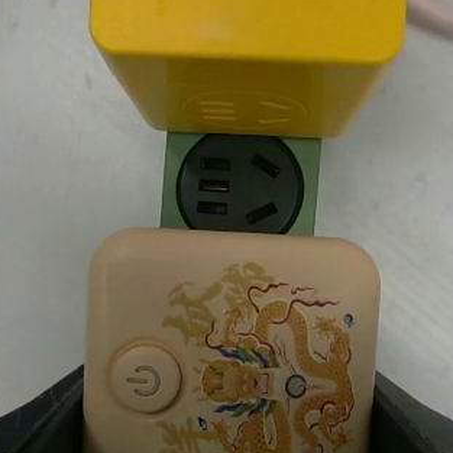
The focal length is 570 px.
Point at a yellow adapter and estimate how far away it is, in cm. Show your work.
Pixel: (226, 41)
Edge pixels: (96, 42), (401, 42)
Span in pixels = 401 - 96 = 305 px
True span ≈ 6.0 cm
Depth = focal length · true span / span in pixels = 570 · 6.0 / 305 = 11.2 cm
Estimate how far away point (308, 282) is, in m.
0.111
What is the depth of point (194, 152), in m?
0.169
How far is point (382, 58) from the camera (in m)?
0.110
